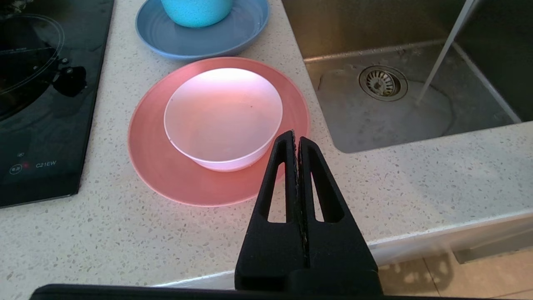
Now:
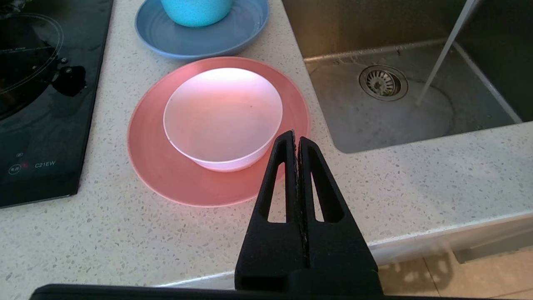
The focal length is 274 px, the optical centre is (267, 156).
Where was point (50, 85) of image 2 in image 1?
[50, 85]
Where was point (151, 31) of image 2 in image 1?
[152, 32]
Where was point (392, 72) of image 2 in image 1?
[392, 72]
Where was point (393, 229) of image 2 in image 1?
[392, 229]
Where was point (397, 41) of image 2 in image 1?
[397, 41]
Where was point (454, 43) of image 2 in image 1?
[454, 43]
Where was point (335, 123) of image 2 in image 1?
[335, 123]
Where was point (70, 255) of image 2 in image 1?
[71, 254]
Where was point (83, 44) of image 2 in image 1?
[83, 44]
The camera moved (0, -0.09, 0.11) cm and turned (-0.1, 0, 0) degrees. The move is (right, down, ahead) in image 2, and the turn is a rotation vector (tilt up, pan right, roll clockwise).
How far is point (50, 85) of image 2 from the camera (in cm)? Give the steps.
Match in image 1: (50, 85)
Lens distortion: small
With the camera's turn undone = (50, 85) rotated by (0.1, 0, 0) degrees = (50, 84)
Parallax in y = 84 − 85 = -1 px, too small to triangulate
Depth ≈ 37.0 cm
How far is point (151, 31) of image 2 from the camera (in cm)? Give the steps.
Match in image 1: (152, 32)
Lens distortion: small
With the camera's turn undone = (152, 32) rotated by (0.1, 0, 0) degrees = (152, 31)
Parallax in x = 152 − 151 = 1 px, too small to triangulate
Depth ≈ 40.5 cm
